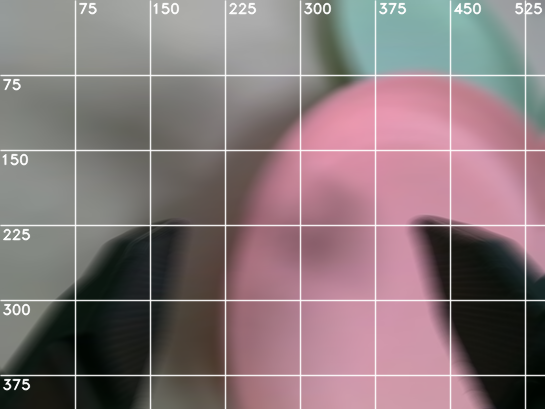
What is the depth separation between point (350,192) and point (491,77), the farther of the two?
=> 0.102 metres
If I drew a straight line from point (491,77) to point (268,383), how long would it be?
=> 0.281 metres
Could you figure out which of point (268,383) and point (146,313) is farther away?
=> point (268,383)
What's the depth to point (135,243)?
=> 0.074 metres
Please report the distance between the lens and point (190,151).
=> 0.144 metres
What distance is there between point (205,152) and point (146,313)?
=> 0.086 metres
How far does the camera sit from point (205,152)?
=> 0.146 metres
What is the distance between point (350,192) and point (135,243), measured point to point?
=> 0.112 metres
